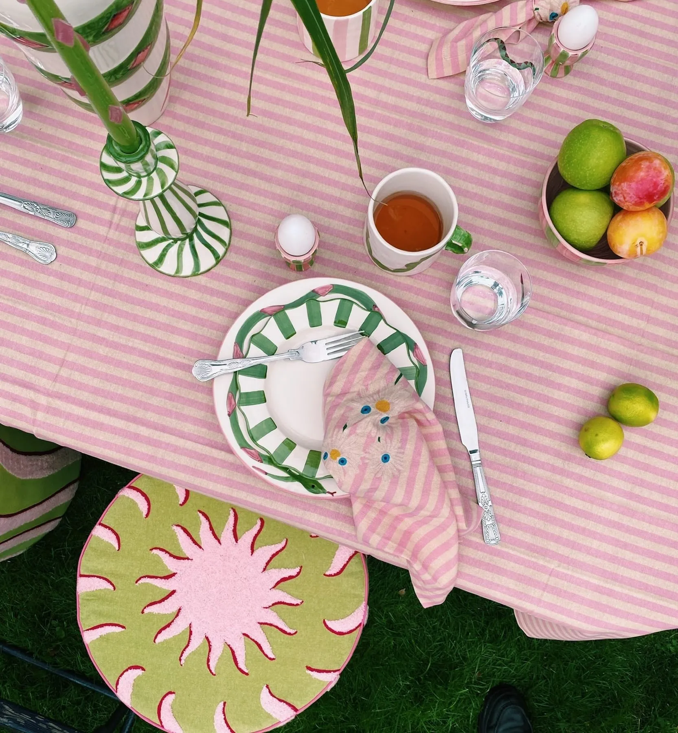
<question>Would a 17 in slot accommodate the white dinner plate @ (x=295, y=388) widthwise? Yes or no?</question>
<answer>yes</answer>
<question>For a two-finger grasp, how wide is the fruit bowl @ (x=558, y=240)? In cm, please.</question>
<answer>That'd be about 15.4 cm.</answer>
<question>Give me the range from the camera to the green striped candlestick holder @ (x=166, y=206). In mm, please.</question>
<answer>Estimated at 885 mm.</answer>
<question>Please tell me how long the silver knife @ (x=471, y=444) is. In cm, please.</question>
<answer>Around 23.4 cm, longest side.</answer>
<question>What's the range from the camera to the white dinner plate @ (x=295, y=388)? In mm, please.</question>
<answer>That's 941 mm.</answer>
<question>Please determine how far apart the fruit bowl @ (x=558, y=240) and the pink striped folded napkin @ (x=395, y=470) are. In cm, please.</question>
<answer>Looks like 32.8 cm.</answer>
